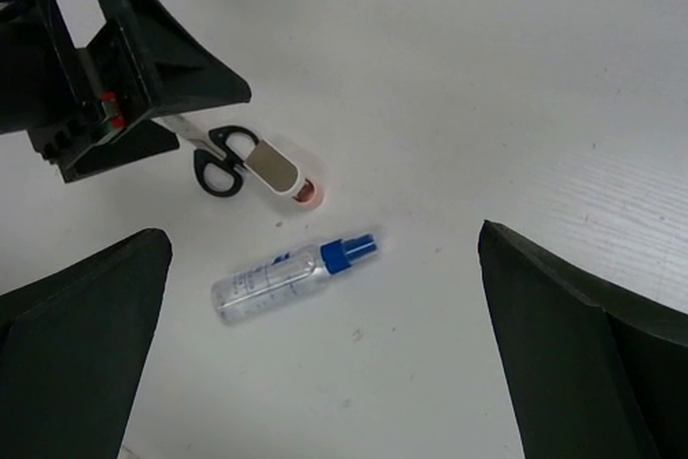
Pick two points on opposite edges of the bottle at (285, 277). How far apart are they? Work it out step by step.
Real span ≈ 12.9 cm
Edges: (214, 306), (375, 243)
Apparent span = √((375 - 214)² + (306 - 243)²) = 173 px
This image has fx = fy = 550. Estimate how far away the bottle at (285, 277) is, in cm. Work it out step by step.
Depth = focal length · real span / apparent span = 550 · 12.9 / 173 = 41.0 cm
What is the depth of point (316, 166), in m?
0.442
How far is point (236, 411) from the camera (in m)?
0.398
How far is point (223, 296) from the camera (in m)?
0.401
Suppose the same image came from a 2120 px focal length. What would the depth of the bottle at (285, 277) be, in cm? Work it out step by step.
Depth = focal length · real span / apparent span = 2120 · 12.9 / 173 = 158.1 cm
